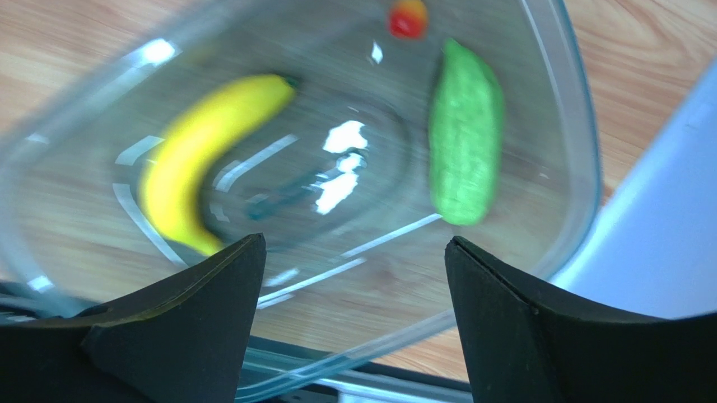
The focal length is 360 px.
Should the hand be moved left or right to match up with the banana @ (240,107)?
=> left
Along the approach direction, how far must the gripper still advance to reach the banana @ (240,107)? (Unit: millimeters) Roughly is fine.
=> 109
